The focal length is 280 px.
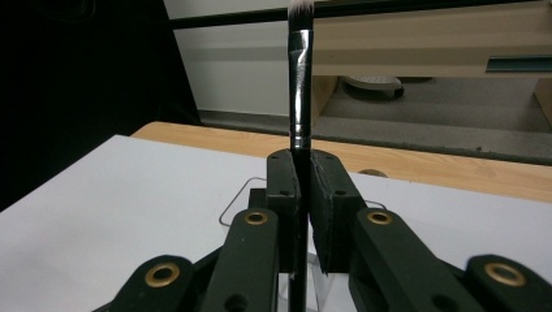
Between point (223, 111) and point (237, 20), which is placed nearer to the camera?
point (237, 20)

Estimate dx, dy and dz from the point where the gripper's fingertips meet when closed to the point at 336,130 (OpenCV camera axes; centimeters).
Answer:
(33.9, -14.9, 150.1)

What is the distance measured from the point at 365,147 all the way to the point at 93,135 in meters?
1.326

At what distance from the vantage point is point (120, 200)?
0.443 m

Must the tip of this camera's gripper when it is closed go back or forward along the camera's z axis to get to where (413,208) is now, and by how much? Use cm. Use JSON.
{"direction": "forward", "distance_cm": 22.7}

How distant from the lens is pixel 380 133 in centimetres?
152.1

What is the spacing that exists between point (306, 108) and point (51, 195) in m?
0.568

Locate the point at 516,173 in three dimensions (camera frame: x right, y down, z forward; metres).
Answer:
(0.326, 0.024, 0.380)

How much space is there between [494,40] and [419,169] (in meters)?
1.027

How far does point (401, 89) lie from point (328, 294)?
1.789 meters

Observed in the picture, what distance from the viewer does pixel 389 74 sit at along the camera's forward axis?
132.8cm

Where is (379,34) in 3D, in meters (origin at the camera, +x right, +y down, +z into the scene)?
(0.458, -0.534, 1.238)

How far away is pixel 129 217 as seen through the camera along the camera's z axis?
407mm

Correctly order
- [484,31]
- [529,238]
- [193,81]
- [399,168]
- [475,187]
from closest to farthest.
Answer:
[529,238] → [475,187] → [399,168] → [484,31] → [193,81]

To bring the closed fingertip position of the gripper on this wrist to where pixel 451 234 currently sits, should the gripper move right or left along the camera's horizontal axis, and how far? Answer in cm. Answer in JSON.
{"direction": "right", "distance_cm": 18.1}

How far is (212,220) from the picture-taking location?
1.239ft

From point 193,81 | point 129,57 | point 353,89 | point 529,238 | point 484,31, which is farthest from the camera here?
point 353,89

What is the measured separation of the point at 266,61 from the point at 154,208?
4.087 ft

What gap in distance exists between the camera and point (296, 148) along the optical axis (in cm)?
8.7

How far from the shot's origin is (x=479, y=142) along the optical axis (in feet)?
4.382

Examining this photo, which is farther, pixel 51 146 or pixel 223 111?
pixel 223 111

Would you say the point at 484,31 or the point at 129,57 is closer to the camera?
the point at 484,31

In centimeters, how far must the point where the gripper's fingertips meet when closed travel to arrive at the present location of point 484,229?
29.7

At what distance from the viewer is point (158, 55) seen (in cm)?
143.5

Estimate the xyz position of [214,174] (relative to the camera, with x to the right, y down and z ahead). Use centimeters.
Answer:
(-9.9, 3.1, 45.6)

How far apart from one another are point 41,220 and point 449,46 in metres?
1.411

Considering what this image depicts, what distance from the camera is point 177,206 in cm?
41.1
